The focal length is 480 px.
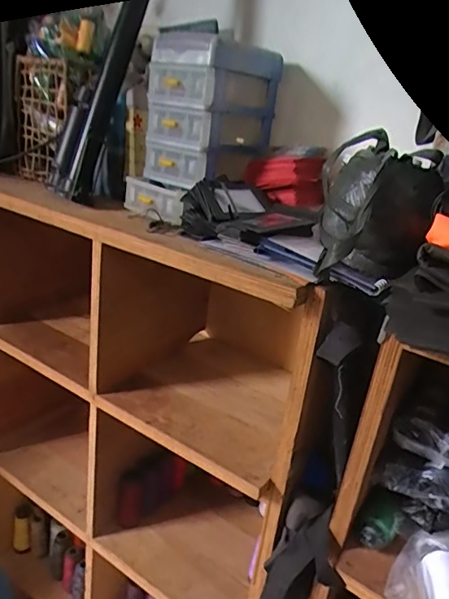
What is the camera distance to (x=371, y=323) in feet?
1.80

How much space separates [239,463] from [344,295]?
0.30 meters

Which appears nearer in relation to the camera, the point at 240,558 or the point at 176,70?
the point at 176,70

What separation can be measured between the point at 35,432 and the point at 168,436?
58.1 centimetres

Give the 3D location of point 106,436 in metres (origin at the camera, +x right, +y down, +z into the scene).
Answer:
(-0.207, 0.242, 0.846)

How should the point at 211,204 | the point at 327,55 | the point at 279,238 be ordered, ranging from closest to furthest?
the point at 279,238 → the point at 211,204 → the point at 327,55

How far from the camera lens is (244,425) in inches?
30.06

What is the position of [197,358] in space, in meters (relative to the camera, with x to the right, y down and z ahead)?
(-0.059, 0.128, 1.043)

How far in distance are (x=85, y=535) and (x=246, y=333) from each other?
0.52m

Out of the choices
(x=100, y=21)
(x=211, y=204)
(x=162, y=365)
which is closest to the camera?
(x=211, y=204)

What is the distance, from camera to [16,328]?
3.138ft

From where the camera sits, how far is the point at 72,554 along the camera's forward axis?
3.548ft

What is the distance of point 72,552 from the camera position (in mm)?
1085

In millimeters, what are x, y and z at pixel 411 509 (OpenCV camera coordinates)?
(238, 267, 608)

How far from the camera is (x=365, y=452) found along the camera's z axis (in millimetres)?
565

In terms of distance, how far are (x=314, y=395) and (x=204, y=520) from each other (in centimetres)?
53.2

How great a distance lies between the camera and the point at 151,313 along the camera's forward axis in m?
0.88

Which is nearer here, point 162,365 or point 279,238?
point 279,238

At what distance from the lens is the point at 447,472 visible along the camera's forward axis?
0.58 meters

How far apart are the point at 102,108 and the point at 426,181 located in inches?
20.04

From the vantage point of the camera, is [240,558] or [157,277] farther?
[240,558]

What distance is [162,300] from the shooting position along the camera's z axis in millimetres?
878

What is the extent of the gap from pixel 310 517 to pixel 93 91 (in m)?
0.72
